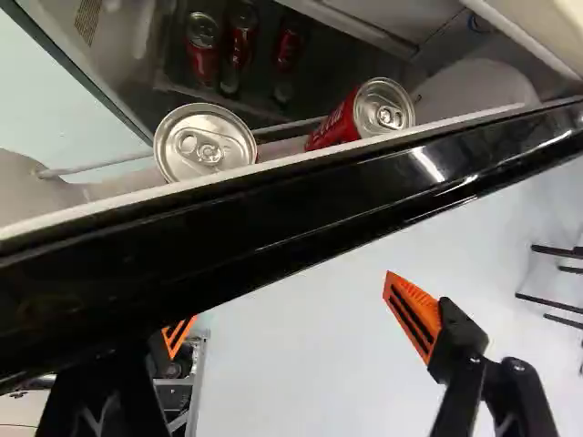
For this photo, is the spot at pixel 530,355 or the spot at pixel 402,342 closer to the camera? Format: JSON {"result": "spot at pixel 402,342"}
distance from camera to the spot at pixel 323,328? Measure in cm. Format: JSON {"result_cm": 96.6}
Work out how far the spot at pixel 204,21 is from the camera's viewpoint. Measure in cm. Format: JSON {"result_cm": 32.5}
